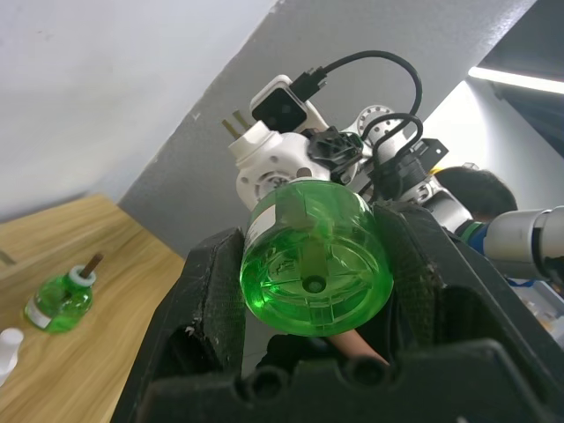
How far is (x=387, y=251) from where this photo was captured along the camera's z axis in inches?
3.81

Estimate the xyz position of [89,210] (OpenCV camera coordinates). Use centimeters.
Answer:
(-25.4, -0.1, 45.3)

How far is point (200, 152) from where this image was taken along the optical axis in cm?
71.8

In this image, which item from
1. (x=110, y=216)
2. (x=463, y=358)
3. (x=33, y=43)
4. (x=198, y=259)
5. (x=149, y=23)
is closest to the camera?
(x=463, y=358)

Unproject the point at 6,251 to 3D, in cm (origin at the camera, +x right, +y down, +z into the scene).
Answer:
(-24.3, 3.6, 30.1)

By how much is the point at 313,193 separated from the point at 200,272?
45 mm

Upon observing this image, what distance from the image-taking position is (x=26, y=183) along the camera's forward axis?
0.39m

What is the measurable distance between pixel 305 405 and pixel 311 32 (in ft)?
2.29

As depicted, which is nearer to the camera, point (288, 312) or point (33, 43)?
point (288, 312)

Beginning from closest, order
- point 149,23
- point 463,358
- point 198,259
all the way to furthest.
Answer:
1. point 463,358
2. point 198,259
3. point 149,23

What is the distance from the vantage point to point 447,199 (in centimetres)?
35.4

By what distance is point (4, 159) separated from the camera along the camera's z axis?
1.040ft

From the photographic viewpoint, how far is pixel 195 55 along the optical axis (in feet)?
1.62

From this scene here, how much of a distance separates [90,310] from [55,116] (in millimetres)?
187

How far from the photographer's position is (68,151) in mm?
408

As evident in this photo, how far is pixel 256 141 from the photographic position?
22.5cm

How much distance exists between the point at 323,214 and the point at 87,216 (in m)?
0.43

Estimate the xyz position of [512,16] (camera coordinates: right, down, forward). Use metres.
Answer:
(0.422, -0.358, 0.634)

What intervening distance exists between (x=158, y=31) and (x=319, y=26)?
1.265ft

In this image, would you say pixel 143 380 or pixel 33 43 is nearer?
pixel 143 380

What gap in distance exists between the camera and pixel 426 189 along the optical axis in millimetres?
352

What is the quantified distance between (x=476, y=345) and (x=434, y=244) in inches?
0.85

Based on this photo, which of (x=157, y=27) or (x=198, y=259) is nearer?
(x=198, y=259)
